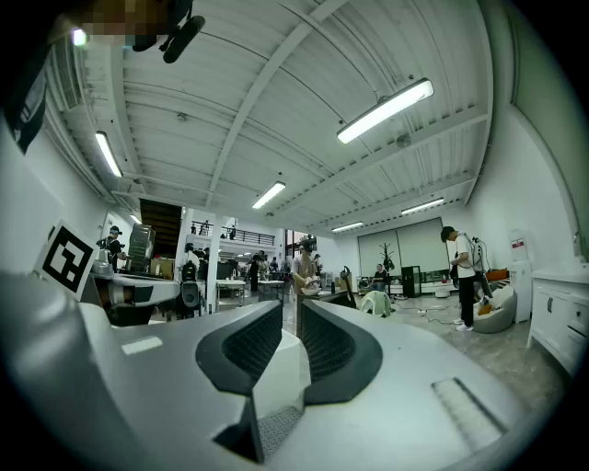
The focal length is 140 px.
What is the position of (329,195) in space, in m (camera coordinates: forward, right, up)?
(3.215, 0.866, 0.902)

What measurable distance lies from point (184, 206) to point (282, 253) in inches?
139.31

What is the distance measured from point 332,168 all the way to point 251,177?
60.05 inches

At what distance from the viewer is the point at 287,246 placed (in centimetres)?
532.0

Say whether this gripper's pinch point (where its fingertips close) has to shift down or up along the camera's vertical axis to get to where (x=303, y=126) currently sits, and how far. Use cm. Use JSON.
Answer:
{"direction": "up", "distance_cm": 141.5}

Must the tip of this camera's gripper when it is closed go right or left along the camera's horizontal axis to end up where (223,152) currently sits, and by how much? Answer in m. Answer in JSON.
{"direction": "left", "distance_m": 0.998}

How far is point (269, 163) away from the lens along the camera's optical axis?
2.174 m

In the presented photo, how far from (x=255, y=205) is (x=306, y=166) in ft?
4.705

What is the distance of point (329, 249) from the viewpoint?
545.9 centimetres

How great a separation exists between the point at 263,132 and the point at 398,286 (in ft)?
18.526

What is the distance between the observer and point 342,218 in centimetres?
438.1

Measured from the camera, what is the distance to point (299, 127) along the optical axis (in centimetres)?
153.1

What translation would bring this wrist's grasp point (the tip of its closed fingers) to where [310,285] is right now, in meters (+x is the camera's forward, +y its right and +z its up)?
(1.925, 0.262, -0.755)

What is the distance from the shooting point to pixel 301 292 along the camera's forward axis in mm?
2129

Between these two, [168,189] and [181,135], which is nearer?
[181,135]

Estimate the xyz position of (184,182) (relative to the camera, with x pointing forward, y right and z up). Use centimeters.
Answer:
(246.0, -238.1, 109.7)

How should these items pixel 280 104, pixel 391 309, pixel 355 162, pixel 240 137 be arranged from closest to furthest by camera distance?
pixel 280 104 < pixel 240 137 < pixel 355 162 < pixel 391 309

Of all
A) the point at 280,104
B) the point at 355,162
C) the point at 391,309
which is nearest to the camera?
the point at 280,104

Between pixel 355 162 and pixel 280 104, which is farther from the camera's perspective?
pixel 355 162

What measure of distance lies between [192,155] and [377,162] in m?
2.972

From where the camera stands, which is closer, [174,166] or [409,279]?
[174,166]

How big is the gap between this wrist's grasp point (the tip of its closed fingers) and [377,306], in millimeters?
1939

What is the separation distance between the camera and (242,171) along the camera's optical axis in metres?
2.346

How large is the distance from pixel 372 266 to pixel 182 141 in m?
6.102

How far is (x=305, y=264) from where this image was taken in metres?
2.365

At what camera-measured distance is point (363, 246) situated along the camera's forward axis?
4.948 metres

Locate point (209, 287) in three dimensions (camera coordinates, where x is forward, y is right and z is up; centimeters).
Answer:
(293.7, -205.3, -132.8)
